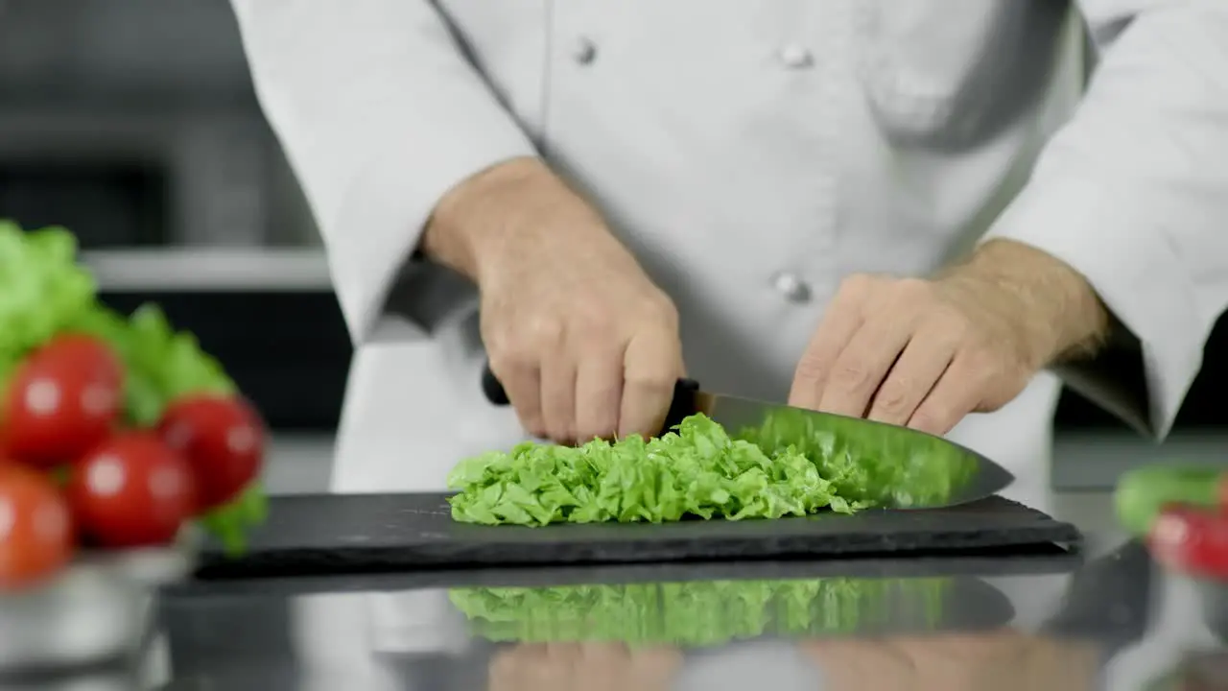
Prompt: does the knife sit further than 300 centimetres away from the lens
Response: Nope.

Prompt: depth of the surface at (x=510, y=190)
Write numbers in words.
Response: One hundred sixty-six centimetres.

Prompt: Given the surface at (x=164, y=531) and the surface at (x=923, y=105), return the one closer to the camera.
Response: The surface at (x=164, y=531).

